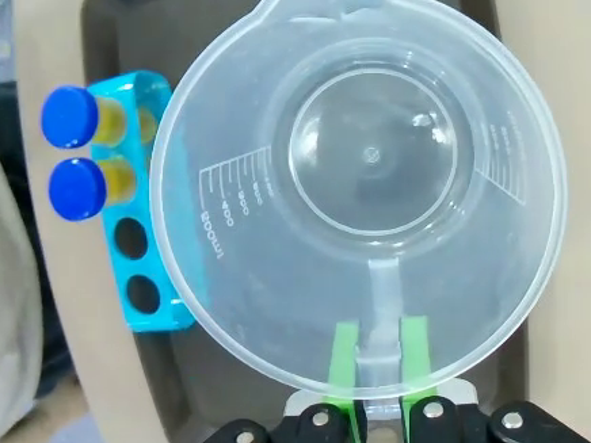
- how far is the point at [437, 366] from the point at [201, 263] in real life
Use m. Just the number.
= 0.067
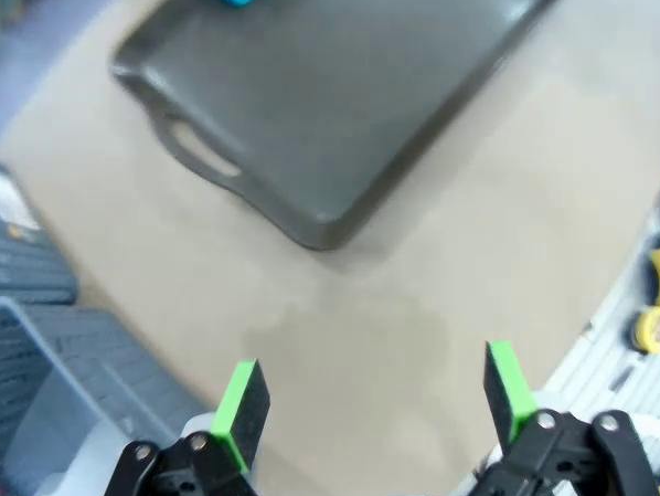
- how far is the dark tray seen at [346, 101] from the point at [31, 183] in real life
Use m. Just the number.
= 0.327
